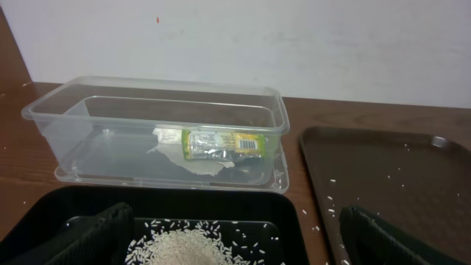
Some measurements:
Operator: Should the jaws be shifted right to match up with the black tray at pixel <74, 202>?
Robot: No.
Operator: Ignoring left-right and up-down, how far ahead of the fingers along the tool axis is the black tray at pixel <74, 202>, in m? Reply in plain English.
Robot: Along where the gripper points, the separation between its tips and the black tray at pixel <74, 202> is 0.133 meters.
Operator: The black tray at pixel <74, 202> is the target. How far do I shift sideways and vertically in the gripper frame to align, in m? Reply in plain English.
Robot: Aligning the claw with the black tray at pixel <74, 202> in the end effector's frame takes 0.182 meters left and 0.115 meters down.
